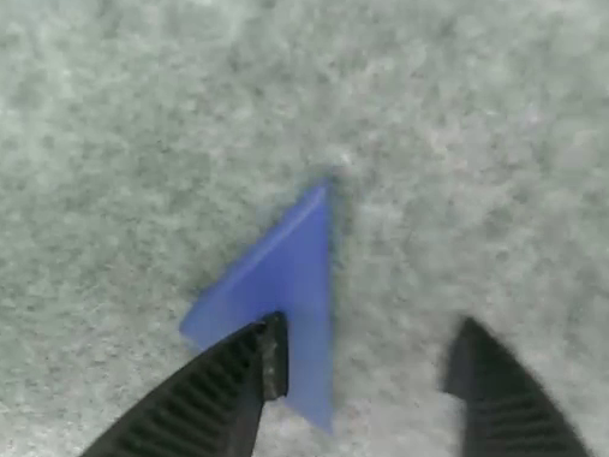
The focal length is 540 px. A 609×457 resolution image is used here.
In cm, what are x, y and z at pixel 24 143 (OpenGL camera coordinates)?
(-5.9, 1.8, -11.7)

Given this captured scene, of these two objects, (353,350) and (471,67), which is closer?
(471,67)

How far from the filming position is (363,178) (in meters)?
0.120

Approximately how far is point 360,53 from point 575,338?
90mm

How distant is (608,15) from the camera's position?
0.105m

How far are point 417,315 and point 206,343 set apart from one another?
0.054 metres

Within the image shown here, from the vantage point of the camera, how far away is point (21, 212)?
0.123 m

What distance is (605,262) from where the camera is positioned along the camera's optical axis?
12.9 centimetres

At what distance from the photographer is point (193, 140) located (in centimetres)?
11.6

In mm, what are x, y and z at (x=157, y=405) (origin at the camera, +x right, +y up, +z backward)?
(-25, -31, -95)

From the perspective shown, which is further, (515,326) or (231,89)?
(515,326)

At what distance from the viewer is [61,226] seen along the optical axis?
0.410 feet

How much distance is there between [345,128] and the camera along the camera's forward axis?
0.377 ft

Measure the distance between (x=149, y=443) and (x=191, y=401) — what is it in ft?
0.037

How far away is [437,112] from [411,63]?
0.038ft

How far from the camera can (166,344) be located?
14.0 cm

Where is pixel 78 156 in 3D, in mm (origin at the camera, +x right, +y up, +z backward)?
(-48, 15, -118)

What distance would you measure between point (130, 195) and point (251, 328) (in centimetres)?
4.0

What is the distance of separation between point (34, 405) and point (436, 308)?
0.111 meters

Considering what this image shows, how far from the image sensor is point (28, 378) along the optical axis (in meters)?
0.144
